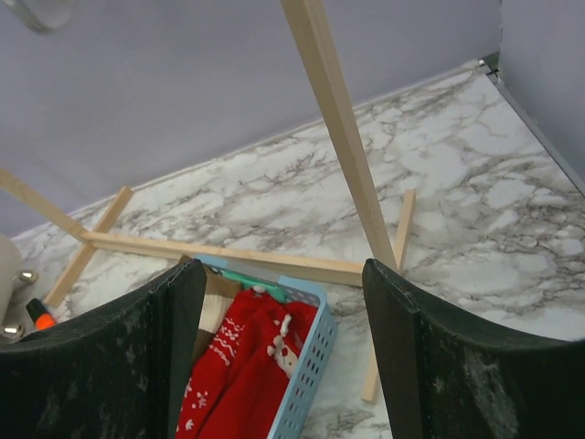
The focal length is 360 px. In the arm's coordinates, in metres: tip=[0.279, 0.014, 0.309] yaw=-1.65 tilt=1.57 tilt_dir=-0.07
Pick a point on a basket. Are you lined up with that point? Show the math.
Basket: at (297, 400)
Going straight down, the gripper lands at: (396, 415)
Gap right in the picture: about -0.086 m
Gap up in the picture: about 0.009 m
Picture right, in the arm's axes = (cos(yaw), sin(yaw)) = (cos(-1.65), sin(-1.65)) = (-0.079, -0.997)
Picture up, in the arm's axes = (-sin(yaw), cos(yaw)) = (0.997, -0.079)
Move = gap right * picture right + gap up * picture up = -0.086 * (-0.079, -0.997) + 0.009 * (0.997, -0.079) = (0.016, 0.085) m
New position = tip + move = (0.279, 0.014) + (0.016, 0.085) = (0.295, 0.099) m
Length of the move = sqrt(0.016^2 + 0.085^2) = 0.086 m
Lined up (within 0.02 m)? 0.086 >= 0.02, so no
